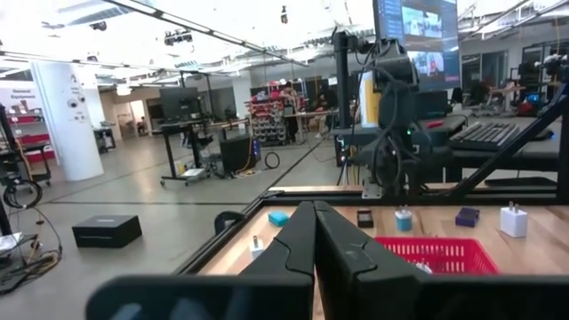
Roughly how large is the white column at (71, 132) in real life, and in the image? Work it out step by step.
Actual size ≈ 187.7 cm
Endpoints: (51, 62), (85, 179)
Apparent size = √((85 - 51)² + (179 - 62)²) = 122 px
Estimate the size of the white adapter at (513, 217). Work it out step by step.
Actual size ≈ 6.1 cm
Endpoints: (513, 204), (513, 236)
Apparent size = 236 - 204 = 32 px
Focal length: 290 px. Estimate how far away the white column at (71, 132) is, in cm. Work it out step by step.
Depth = focal length · actual size / apparent size = 290 · 187.7 / 122 = 446.2 cm
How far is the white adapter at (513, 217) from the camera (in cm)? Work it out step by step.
Depth = focal length · actual size / apparent size = 290 · 6.1 / 32 = 55.3 cm
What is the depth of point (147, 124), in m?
5.493
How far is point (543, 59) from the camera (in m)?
4.230
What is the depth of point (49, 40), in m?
4.342
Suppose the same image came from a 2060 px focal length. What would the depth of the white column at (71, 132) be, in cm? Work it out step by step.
Depth = focal length · actual size / apparent size = 2060 · 187.7 / 122 = 3169.4 cm
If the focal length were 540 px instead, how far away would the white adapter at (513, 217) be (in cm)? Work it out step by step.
Depth = focal length · actual size / apparent size = 540 · 6.1 / 32 = 102.9 cm
